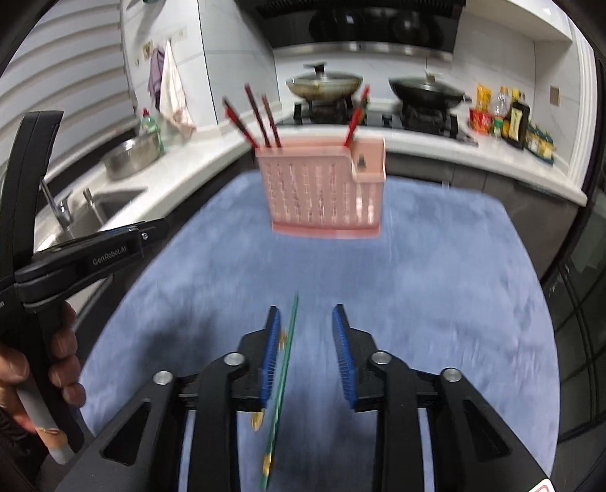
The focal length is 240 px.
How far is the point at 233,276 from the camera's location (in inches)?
13.56

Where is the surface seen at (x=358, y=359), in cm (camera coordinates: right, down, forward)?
(2.0, 4.1, 7.8)

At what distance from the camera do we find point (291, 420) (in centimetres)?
18.8

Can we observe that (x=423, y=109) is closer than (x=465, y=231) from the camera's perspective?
No

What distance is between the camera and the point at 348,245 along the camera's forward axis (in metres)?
0.367

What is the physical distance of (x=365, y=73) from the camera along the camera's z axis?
93.3 centimetres

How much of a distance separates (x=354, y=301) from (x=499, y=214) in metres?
0.408

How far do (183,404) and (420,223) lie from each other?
426 millimetres

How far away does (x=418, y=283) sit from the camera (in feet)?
0.971

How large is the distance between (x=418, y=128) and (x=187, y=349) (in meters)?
0.898

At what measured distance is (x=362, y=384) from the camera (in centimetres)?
6.6

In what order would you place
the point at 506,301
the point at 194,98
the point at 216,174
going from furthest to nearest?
1. the point at 194,98
2. the point at 216,174
3. the point at 506,301

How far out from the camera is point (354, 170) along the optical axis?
30.7 centimetres

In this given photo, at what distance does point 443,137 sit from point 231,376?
862 mm

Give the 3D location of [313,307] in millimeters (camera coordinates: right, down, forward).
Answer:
(13, 76, 289)

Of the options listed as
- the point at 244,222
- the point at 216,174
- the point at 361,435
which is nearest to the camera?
the point at 361,435

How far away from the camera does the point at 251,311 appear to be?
29.3cm

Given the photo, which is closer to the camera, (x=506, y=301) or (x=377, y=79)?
(x=506, y=301)

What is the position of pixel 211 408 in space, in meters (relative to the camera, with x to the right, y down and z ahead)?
(-0.026, 0.045, 0.052)

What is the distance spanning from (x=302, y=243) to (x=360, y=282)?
0.383 feet

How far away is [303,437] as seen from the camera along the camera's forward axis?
6.85 inches

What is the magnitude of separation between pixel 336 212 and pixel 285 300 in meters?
0.152
